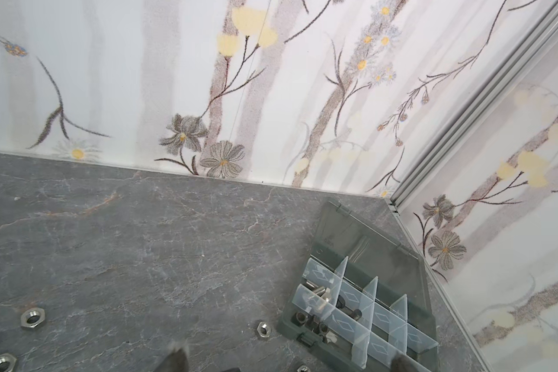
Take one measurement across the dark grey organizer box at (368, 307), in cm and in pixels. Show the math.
Actual size ~ 29.7 cm
Edges: (304, 265), (439, 353)
Size in pixels = sqrt((439 - 304)**2 + (353 - 265)**2) = 161 px
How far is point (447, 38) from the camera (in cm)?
63.6
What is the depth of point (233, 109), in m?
0.610
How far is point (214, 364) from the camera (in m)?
0.424
